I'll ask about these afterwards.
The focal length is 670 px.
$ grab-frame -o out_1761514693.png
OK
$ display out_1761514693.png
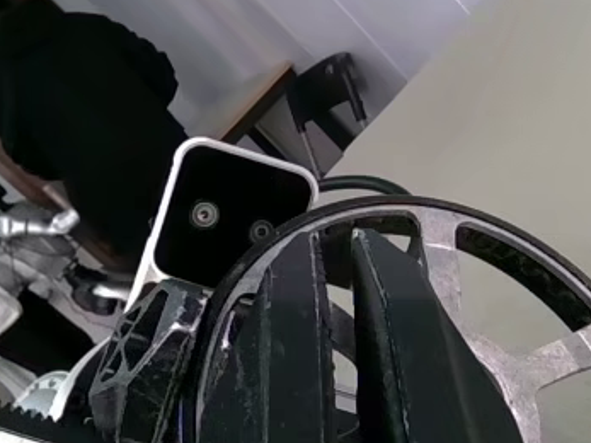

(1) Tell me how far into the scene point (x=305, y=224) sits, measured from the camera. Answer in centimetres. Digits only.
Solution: 10
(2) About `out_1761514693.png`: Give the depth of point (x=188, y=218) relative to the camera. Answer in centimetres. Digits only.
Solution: 19
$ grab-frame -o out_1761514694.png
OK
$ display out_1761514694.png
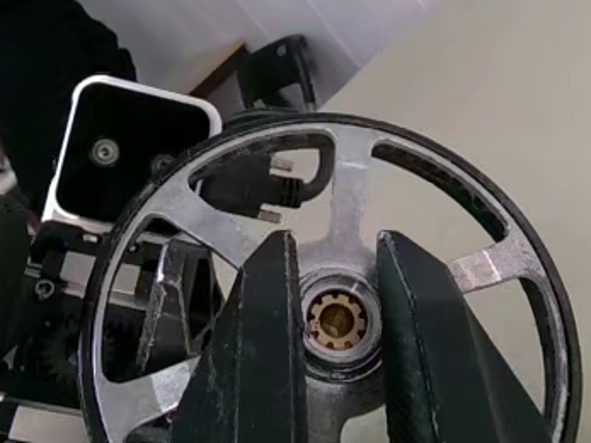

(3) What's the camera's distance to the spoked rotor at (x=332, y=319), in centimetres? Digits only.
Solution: 9
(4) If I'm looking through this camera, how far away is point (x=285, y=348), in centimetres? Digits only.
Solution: 7
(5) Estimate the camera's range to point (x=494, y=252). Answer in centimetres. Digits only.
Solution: 11
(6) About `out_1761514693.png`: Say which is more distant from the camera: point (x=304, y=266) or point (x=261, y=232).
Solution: point (x=261, y=232)
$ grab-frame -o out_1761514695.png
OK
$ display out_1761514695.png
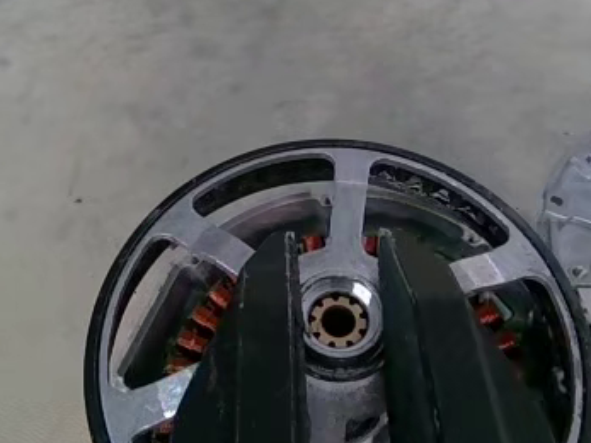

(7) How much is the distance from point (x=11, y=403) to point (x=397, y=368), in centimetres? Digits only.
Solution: 13
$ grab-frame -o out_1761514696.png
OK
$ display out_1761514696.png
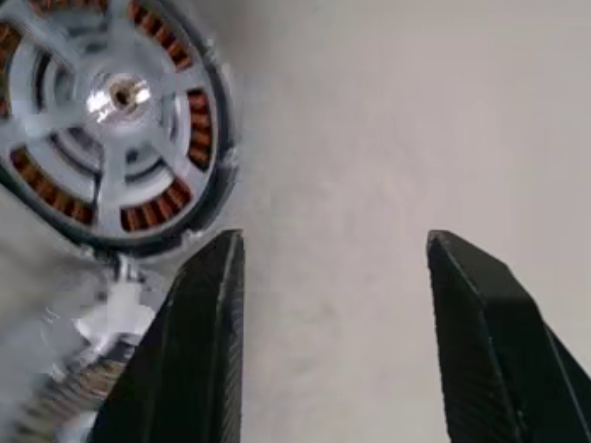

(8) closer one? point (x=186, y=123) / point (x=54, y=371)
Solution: point (x=54, y=371)
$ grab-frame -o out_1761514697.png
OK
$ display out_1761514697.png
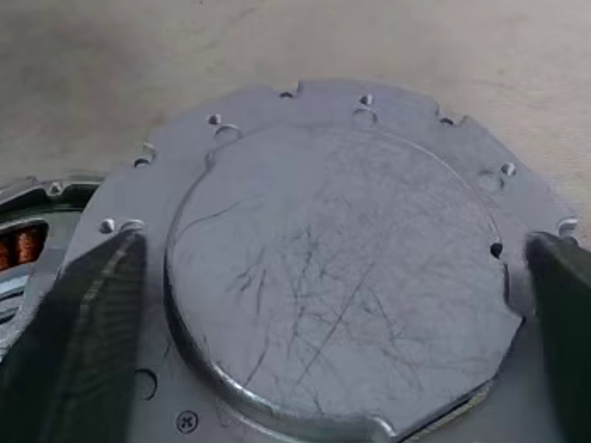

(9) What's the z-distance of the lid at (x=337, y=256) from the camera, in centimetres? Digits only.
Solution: 10
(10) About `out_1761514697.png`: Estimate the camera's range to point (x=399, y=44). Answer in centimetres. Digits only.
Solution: 16
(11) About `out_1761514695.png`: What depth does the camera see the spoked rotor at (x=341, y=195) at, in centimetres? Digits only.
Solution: 11
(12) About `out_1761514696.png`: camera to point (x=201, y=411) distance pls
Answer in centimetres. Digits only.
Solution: 7
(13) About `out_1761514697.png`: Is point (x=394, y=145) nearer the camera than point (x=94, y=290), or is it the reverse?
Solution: point (x=94, y=290)
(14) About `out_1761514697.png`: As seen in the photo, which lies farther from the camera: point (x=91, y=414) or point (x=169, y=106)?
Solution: point (x=169, y=106)
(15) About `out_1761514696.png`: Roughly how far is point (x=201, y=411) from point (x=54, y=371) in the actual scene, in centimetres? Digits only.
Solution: 12
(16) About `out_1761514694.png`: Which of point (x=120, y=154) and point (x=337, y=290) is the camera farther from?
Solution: point (x=120, y=154)
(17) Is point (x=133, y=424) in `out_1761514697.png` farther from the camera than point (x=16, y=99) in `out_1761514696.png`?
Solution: No.
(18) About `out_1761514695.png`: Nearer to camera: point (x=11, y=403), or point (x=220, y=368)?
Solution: point (x=220, y=368)
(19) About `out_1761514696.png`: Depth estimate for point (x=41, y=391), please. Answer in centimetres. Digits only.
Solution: 17
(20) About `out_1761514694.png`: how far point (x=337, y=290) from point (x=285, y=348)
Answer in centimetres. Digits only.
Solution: 2
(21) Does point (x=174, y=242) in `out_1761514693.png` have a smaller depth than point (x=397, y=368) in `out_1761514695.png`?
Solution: No.
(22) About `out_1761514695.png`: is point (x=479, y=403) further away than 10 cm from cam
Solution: No.
